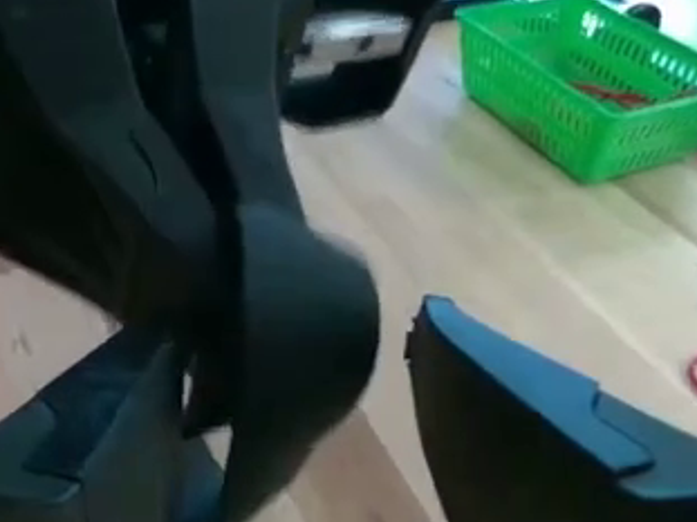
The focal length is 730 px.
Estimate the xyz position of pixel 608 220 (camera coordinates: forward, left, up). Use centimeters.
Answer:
(43.4, -14.3, 2.4)

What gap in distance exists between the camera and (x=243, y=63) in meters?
0.126

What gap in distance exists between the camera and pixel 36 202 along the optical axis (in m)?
0.125

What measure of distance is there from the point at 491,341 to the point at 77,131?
0.221 ft

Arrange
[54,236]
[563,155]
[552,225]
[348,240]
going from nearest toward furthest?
[54,236]
[348,240]
[552,225]
[563,155]

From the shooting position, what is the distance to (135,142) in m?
0.111

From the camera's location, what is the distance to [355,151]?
46.0cm

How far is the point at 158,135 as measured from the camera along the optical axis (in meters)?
0.113

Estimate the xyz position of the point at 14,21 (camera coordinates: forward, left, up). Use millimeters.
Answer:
(103, 51, 37)

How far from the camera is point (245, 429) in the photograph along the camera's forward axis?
0.103m

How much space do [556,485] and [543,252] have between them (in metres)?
0.345

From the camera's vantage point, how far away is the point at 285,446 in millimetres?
109

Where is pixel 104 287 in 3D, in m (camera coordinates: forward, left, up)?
(0.121, 0.042, -0.005)

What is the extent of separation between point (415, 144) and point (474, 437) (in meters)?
0.399

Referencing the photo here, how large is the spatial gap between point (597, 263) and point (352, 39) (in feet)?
0.876

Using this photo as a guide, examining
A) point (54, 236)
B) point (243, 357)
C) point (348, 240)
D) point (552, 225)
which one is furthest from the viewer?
point (552, 225)

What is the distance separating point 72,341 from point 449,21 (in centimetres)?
44.5

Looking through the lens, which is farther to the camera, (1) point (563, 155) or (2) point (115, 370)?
(1) point (563, 155)

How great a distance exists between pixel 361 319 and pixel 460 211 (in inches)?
12.70

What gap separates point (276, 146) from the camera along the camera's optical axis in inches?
4.83

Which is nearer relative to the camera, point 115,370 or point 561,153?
point 115,370

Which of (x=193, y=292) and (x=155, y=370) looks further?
(x=193, y=292)

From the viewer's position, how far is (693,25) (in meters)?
2.827
